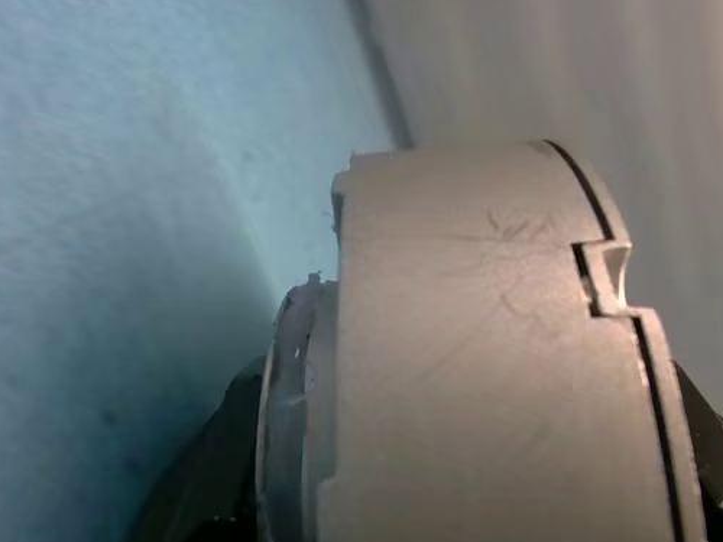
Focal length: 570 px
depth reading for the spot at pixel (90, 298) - 9 cm
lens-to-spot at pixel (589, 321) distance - 6 cm
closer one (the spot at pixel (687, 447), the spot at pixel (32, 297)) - the spot at pixel (687, 447)
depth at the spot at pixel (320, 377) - 7 cm
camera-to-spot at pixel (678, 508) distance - 6 cm
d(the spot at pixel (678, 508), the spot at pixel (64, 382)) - 8 cm
